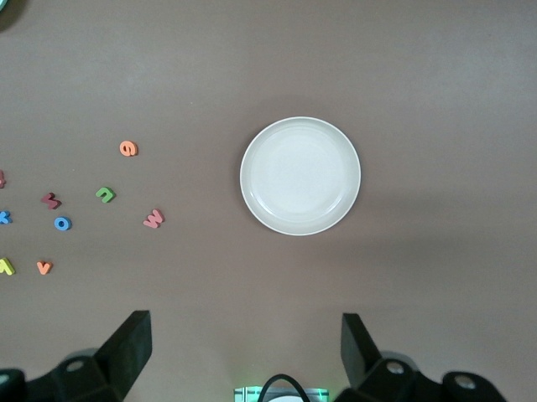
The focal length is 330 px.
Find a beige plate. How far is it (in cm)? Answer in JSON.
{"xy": [299, 176], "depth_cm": 55.5}
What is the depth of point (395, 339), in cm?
63.2
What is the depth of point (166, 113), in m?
0.535
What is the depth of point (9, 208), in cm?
57.5
